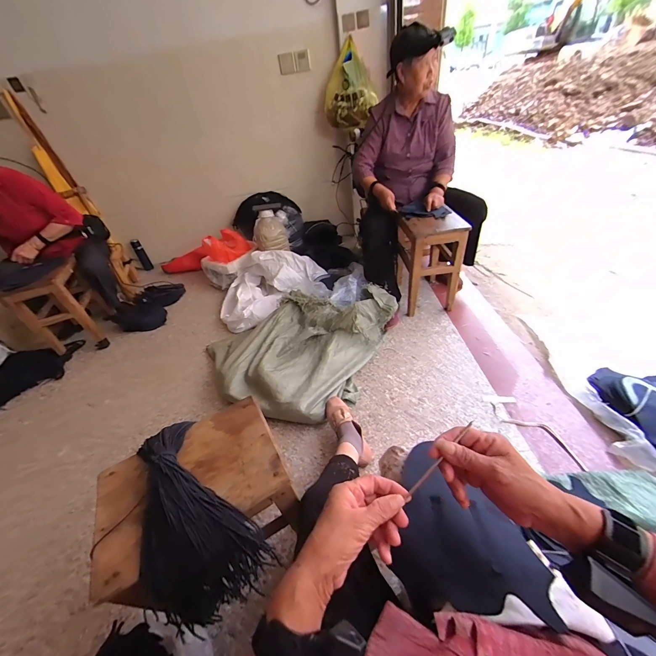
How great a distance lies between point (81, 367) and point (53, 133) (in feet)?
4.92

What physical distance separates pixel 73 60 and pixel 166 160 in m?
0.62

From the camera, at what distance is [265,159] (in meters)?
2.17

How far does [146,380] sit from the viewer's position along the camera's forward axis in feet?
4.32

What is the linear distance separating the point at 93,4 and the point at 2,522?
7.890ft

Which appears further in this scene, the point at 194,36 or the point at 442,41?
the point at 194,36

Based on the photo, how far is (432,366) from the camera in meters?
1.23

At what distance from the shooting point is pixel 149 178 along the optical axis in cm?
218.8

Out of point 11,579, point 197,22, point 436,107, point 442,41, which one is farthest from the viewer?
point 197,22

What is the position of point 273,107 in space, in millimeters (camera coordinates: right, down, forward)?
(-355, -1436, 1931)

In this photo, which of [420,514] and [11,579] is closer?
[420,514]

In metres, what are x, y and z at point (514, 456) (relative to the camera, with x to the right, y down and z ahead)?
(0.207, 0.143, 0.330)

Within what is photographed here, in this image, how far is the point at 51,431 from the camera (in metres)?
1.14

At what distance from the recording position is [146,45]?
173.6 centimetres

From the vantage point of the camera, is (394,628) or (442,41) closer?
(394,628)

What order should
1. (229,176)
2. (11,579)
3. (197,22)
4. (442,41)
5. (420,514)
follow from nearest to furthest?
(420,514)
(11,579)
(442,41)
(197,22)
(229,176)

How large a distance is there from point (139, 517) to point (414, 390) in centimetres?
92.2

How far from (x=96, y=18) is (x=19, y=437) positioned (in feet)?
6.99

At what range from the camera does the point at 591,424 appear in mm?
992

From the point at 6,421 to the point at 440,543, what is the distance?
167.2 cm

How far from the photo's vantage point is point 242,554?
0.47m

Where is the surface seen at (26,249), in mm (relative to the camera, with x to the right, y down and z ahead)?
(-1495, -391, 1469)

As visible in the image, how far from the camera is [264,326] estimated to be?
4.310ft
